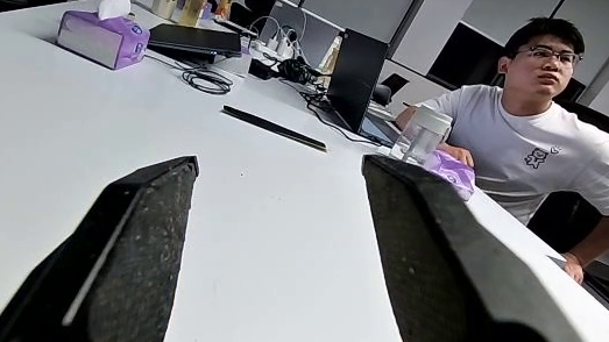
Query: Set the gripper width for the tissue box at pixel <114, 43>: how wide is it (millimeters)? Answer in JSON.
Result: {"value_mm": 66}
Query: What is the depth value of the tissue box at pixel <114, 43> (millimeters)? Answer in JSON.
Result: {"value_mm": 529}
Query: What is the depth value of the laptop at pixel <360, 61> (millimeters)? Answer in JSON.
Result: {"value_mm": 941}
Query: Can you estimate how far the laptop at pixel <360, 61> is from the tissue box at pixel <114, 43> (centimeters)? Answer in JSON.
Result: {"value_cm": 63.1}
